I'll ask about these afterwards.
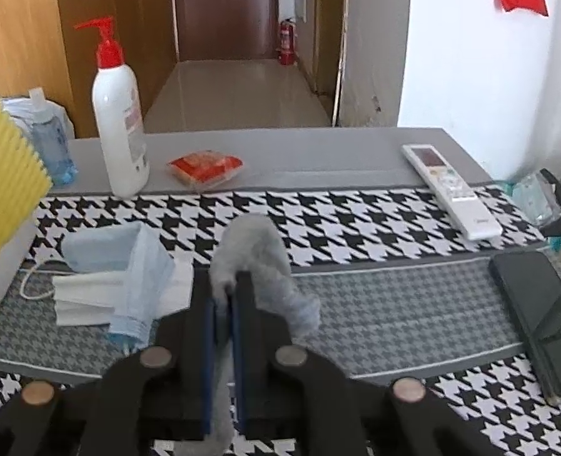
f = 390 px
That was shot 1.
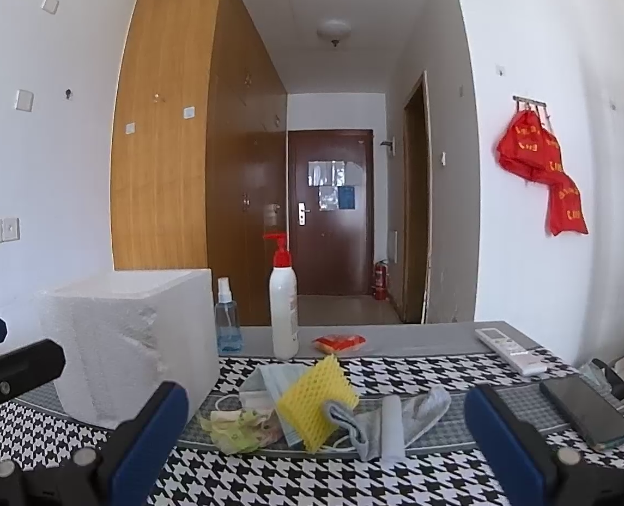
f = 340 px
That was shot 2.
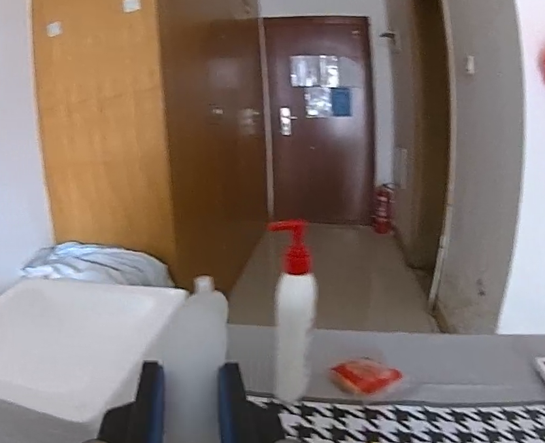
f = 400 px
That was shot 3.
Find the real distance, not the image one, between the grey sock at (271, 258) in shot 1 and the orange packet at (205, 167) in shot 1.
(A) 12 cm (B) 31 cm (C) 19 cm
B
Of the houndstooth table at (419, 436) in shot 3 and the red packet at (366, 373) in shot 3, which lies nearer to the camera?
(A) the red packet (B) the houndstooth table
B
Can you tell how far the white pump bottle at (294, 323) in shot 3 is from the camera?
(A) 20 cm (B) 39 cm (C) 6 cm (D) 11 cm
B
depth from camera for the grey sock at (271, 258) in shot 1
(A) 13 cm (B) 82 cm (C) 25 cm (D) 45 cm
A
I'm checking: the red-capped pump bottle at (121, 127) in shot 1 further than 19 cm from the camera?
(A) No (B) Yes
B
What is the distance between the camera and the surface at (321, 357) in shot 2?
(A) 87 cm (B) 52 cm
B
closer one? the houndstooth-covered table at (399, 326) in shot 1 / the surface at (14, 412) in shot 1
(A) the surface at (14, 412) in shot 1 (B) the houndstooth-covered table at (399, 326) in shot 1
A
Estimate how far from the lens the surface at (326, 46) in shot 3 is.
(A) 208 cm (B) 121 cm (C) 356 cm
C
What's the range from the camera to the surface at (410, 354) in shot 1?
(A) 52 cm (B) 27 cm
B
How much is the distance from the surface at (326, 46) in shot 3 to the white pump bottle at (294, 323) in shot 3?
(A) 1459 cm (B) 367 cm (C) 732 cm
B
